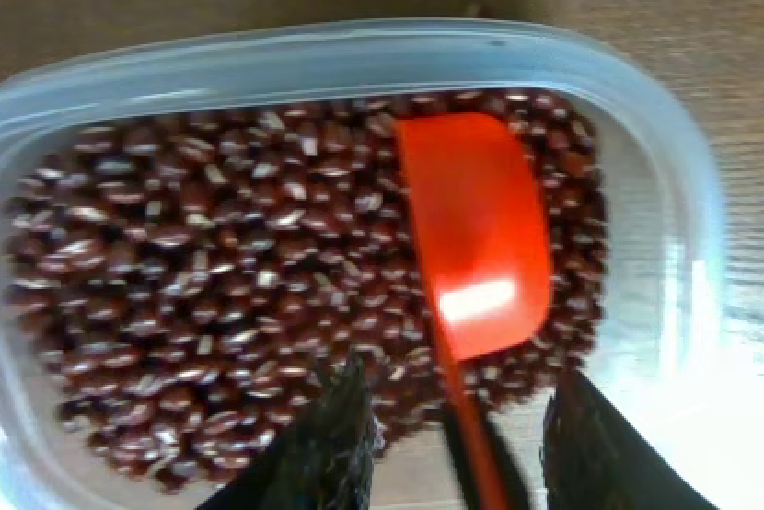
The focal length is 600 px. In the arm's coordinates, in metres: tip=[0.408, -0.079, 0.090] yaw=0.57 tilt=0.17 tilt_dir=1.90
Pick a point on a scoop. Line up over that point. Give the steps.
Scoop: pixel (479, 223)
Going straight down, the gripper lands at: (460, 283)
Error right in the image ≈ 0.004 m
Error up in the image ≈ 0.014 m
Image right, in the arm's axes = (cos(yaw), sin(yaw)) = (cos(0.57), sin(0.57)) = (0.842, 0.540)
Image up, in the arm's axes = (-sin(yaw), cos(yaw)) = (-0.540, 0.842)
Move = error right · image right + error up · image up = 0.004 · (0.842, 0.540) + 0.014 · (-0.540, 0.842) = (-0.004, 0.014) m
Goal = tip + move = (0.408, -0.079) + (-0.004, 0.014) = (0.404, -0.065) m
Distance to move = √((-0.004)² + 0.014²) = 0.015 m
Lined up before moving (within 0.02 m)? 0.015 < 0.02, so yes
